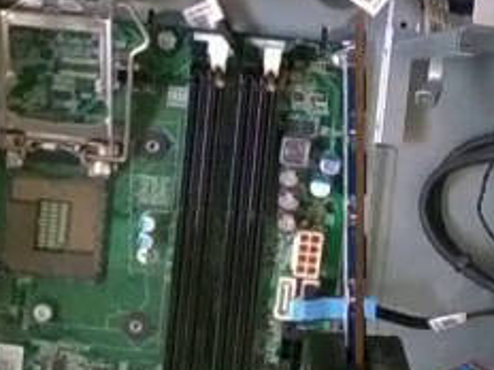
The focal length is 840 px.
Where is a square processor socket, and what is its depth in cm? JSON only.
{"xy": [56, 213], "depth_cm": 34.2}
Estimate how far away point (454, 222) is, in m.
0.363
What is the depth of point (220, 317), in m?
0.340
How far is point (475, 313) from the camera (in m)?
0.346
